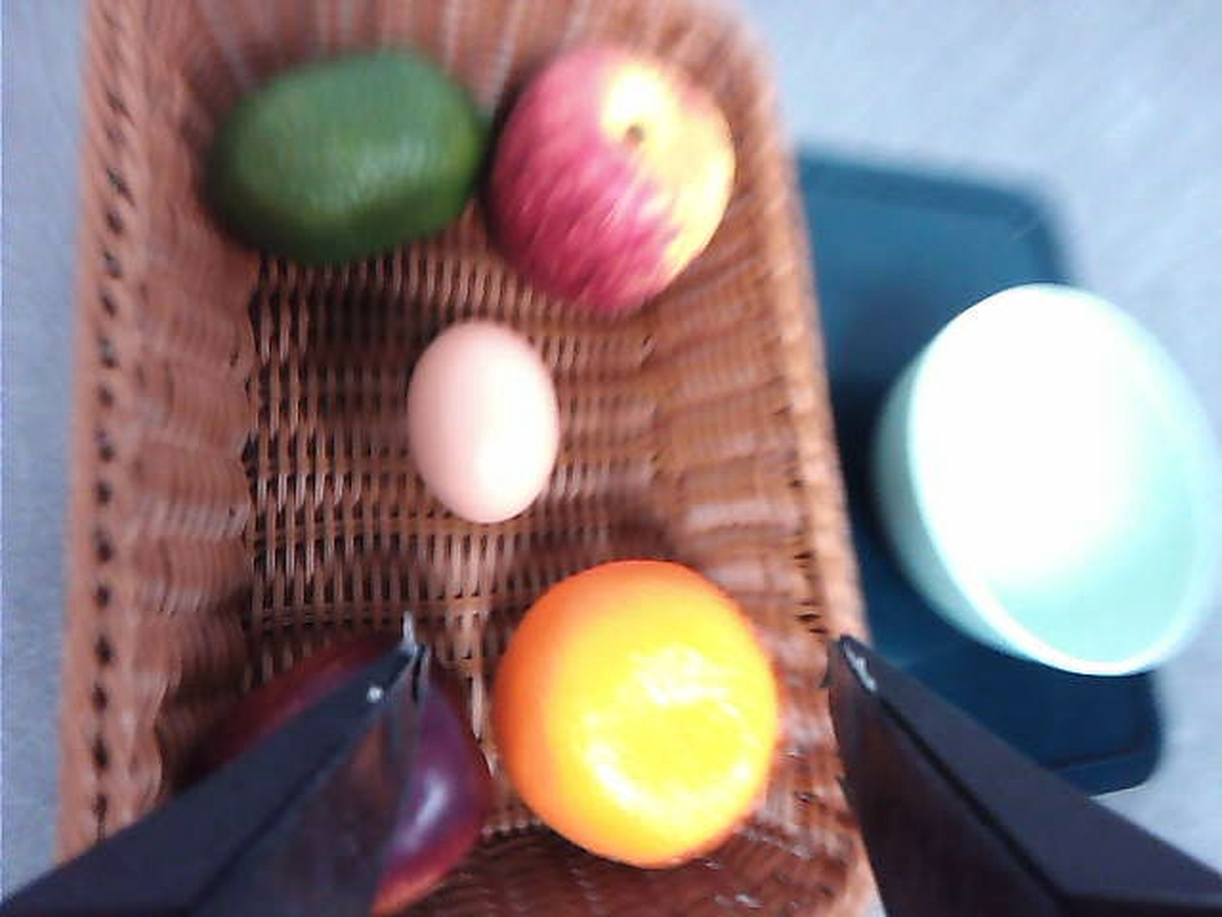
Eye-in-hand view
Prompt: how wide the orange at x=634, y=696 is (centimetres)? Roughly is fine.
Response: Approximately 8 centimetres.

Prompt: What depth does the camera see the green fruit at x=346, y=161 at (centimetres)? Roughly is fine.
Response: Approximately 23 centimetres.

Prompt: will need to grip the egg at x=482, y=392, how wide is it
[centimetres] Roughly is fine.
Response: Approximately 4 centimetres.

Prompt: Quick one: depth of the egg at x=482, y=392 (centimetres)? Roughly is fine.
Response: Approximately 24 centimetres.

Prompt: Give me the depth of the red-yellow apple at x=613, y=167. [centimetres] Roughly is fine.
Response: Approximately 24 centimetres.

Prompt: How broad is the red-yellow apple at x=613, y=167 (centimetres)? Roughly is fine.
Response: Approximately 7 centimetres.

